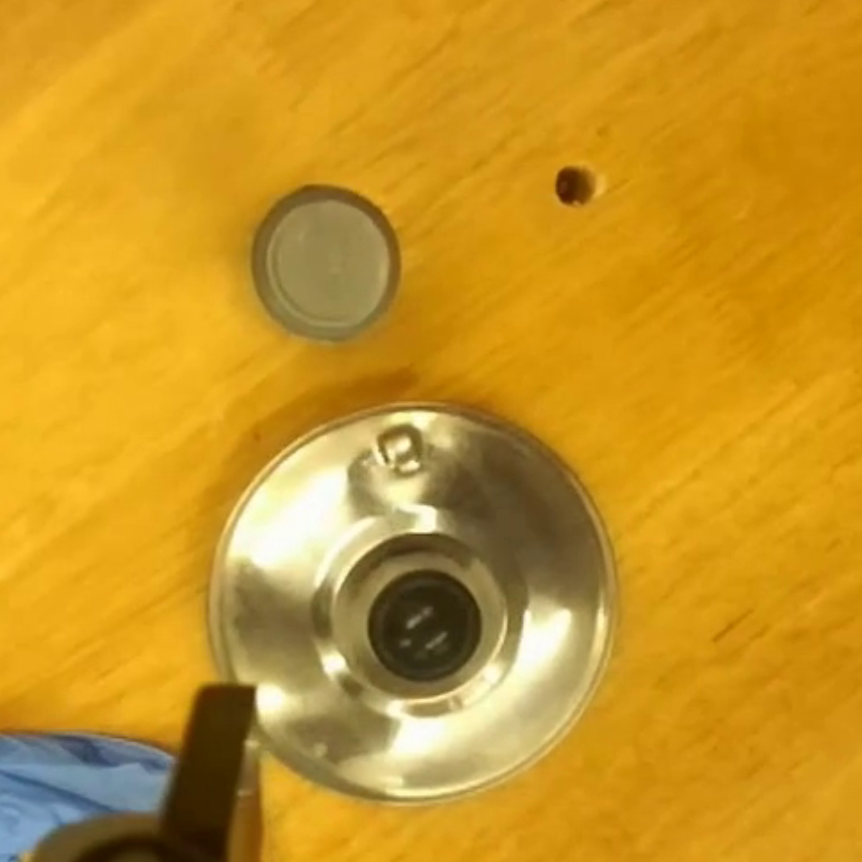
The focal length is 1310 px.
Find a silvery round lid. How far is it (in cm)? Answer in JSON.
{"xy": [409, 601], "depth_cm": 28.5}
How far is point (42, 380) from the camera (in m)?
0.297
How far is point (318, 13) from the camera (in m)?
0.286
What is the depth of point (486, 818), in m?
0.328
